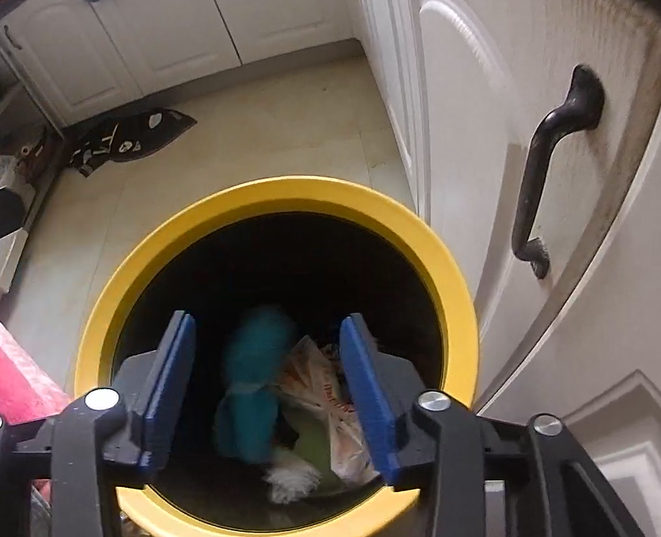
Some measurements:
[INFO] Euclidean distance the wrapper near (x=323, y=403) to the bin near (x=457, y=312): 208 mm.
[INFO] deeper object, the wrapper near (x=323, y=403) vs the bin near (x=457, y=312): The wrapper.
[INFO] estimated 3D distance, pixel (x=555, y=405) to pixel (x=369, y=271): 175 mm.
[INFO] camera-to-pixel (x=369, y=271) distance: 315 mm.
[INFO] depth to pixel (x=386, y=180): 978 mm.
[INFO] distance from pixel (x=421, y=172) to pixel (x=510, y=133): 398 mm.
